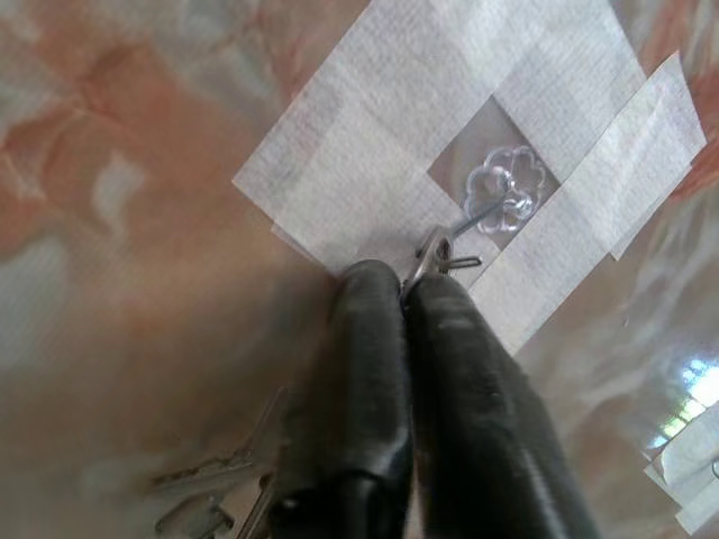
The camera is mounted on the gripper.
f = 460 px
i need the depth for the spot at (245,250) 10 centimeters
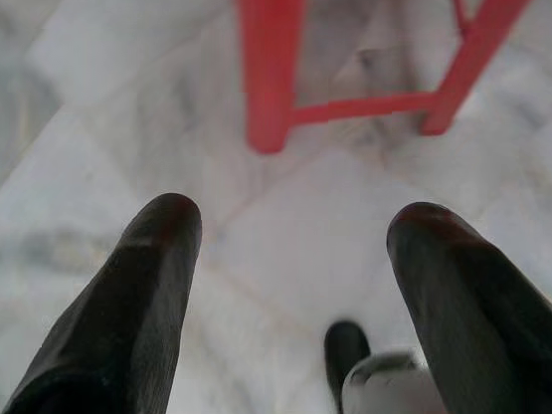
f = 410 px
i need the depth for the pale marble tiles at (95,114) 74 centimeters
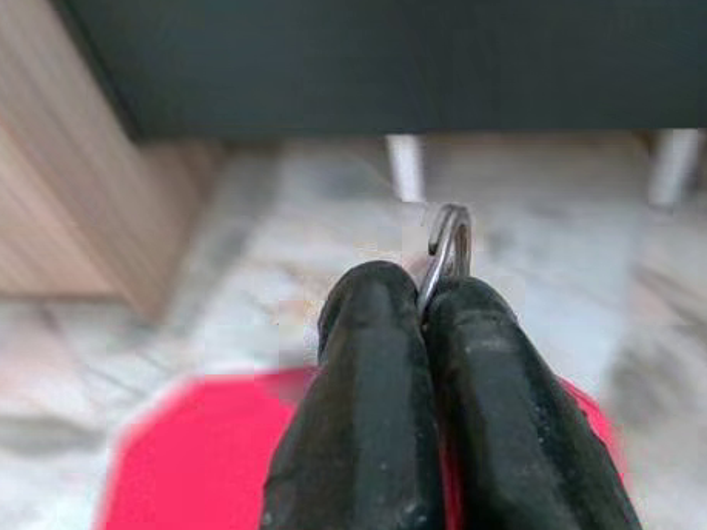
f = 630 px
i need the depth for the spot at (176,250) 100 centimeters
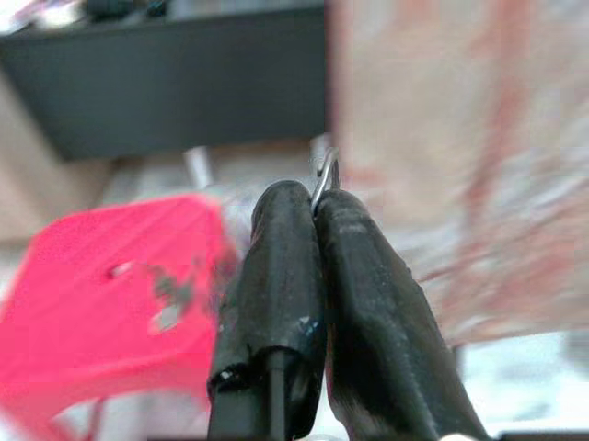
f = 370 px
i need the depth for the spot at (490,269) 41 centimeters
